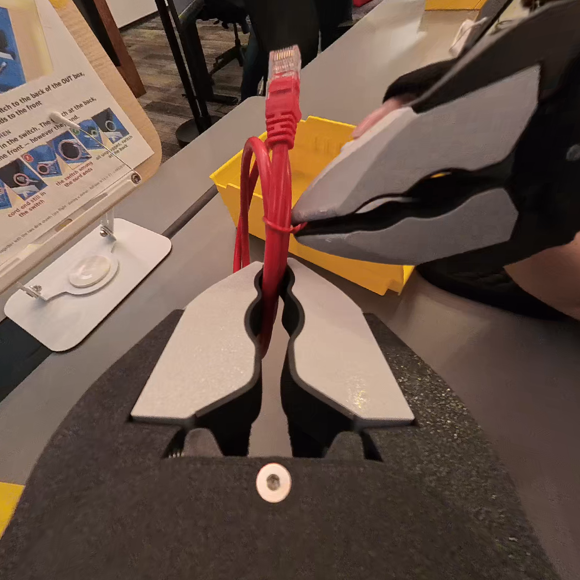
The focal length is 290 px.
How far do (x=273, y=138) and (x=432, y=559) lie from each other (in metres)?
0.119

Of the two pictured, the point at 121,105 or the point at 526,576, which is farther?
the point at 121,105

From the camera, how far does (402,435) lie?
63mm

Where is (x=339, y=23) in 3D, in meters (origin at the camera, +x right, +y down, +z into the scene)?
(0.266, -1.480, 1.561)

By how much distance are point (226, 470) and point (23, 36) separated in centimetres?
41.9

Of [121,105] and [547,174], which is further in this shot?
[121,105]

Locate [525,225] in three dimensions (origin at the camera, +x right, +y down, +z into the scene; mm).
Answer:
(100, -28, 126)

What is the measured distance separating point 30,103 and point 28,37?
6.1cm

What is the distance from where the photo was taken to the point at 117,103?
325 mm

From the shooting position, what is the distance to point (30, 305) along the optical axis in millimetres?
407

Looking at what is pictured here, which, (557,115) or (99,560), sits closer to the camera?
(99,560)

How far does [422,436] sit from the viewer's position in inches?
2.48

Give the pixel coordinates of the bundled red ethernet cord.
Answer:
[277,182]

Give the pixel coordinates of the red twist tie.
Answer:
[277, 227]

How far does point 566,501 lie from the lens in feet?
0.870

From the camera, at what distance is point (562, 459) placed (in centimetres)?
28.2

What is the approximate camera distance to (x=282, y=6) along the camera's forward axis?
110.2 cm

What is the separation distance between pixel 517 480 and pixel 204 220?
0.517 meters

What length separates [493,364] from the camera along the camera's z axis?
334 millimetres
